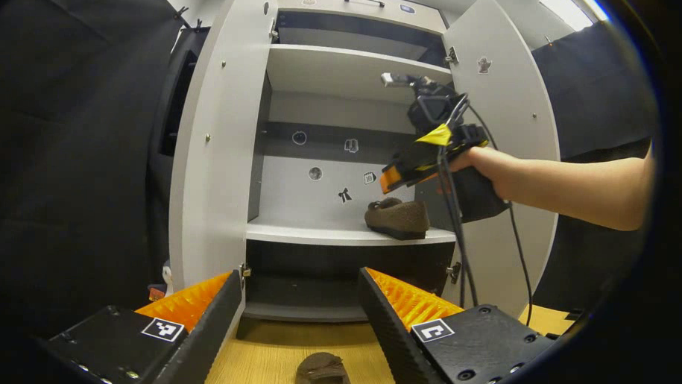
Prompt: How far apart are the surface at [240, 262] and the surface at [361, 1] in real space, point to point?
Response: approx. 83.9 centimetres

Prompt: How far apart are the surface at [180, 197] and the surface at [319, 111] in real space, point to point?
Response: approx. 62.0 centimetres

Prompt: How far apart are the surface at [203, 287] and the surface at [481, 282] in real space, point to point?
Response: approx. 47.4 centimetres

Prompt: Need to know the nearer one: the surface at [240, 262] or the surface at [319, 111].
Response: the surface at [240, 262]

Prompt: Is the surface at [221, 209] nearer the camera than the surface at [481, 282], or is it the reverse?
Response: the surface at [221, 209]

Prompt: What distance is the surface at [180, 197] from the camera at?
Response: approx. 16.5 centimetres

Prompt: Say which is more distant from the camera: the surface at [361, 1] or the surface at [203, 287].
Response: the surface at [361, 1]

